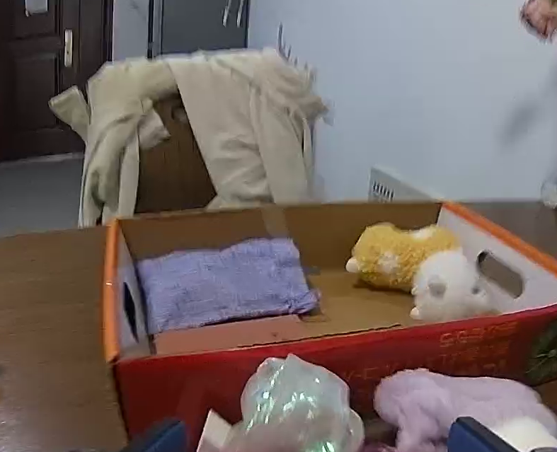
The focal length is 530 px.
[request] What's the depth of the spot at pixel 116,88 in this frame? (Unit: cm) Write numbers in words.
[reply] one hundred seven centimetres
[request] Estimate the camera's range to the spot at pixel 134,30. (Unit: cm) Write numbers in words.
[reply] four hundred twenty-nine centimetres
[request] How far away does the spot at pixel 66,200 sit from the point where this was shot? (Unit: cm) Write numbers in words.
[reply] three hundred twenty-two centimetres
